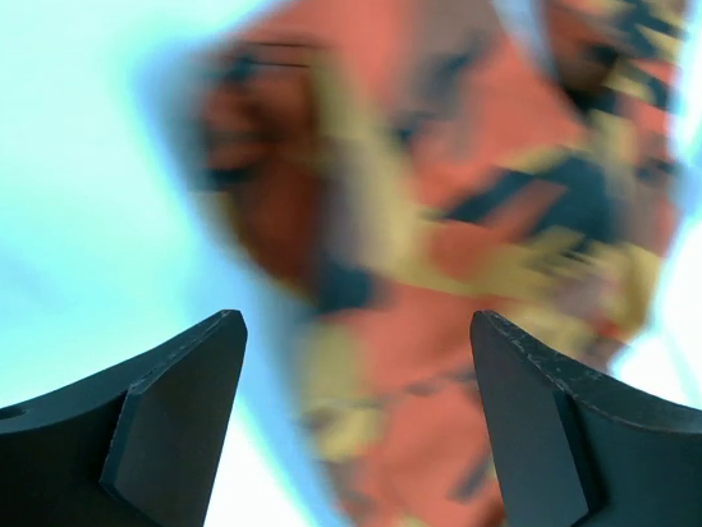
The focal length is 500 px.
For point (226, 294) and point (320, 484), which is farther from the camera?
point (320, 484)
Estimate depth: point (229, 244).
around 19.8 cm
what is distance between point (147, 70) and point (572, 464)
around 17.4 cm
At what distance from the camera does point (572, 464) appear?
around 7.4 cm
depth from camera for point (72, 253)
around 17.1 cm
